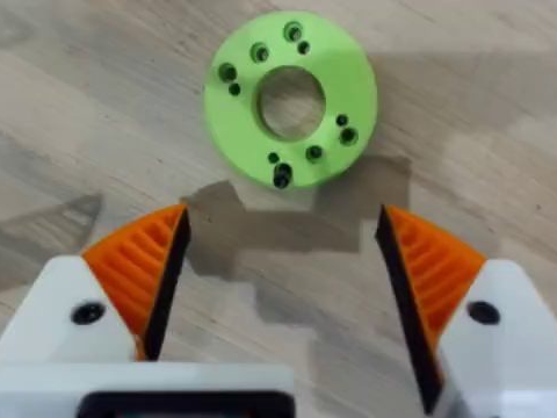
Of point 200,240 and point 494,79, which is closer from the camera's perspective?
point 494,79

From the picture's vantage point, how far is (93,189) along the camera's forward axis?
0.838 ft

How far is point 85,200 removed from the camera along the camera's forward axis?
0.845 ft

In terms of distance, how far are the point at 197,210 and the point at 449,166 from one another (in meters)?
0.147

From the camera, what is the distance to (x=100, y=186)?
254 mm

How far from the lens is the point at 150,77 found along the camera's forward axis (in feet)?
0.773

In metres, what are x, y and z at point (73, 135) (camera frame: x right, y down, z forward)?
(-0.120, -0.043, 0.248)

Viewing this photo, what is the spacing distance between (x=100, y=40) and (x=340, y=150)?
14.5cm

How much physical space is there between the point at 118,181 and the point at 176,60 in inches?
3.10

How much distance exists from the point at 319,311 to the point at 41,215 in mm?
182

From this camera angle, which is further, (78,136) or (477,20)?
(78,136)

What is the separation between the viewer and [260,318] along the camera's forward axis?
27.0cm

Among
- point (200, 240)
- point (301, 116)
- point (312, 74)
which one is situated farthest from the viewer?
point (200, 240)

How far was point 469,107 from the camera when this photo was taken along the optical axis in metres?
0.226

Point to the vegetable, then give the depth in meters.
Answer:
[290, 99], 0.231 meters

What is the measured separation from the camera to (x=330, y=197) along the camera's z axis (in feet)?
0.806

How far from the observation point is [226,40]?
0.227 metres

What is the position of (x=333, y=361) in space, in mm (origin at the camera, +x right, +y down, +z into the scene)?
(35, 98, 273)
